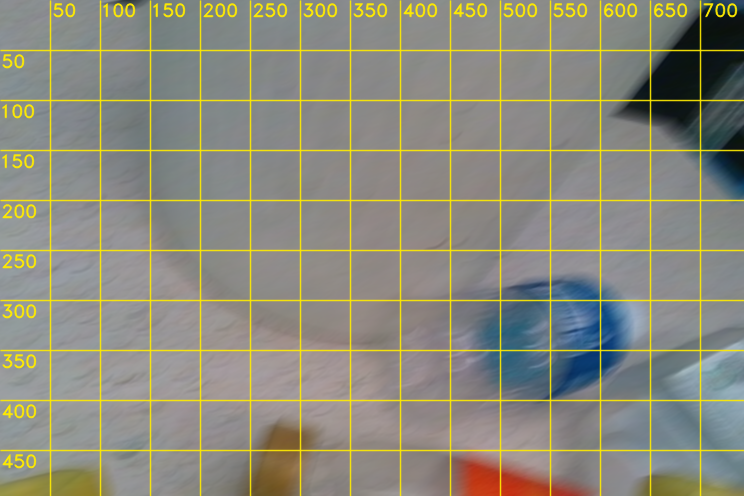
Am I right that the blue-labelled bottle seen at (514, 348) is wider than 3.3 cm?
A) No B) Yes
B
